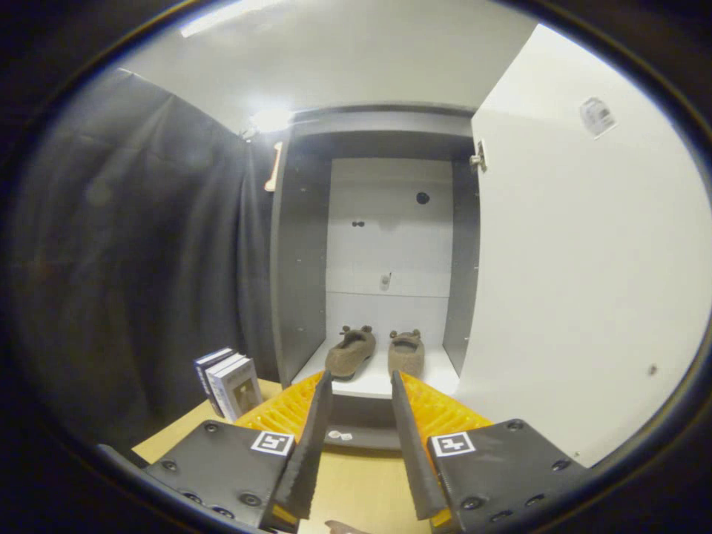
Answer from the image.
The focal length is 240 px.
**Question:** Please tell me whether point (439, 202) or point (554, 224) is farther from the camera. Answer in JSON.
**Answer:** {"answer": "point (439, 202)"}

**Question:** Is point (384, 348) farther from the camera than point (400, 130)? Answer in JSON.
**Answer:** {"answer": true}

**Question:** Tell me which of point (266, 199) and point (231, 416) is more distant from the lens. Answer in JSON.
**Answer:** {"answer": "point (266, 199)"}

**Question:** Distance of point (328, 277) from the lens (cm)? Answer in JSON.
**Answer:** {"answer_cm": 68.9}

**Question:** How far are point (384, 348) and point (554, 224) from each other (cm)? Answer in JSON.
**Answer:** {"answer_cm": 54.0}

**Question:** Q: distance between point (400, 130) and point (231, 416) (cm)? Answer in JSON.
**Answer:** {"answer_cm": 95.5}

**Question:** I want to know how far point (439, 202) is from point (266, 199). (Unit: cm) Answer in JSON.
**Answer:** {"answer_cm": 72.9}

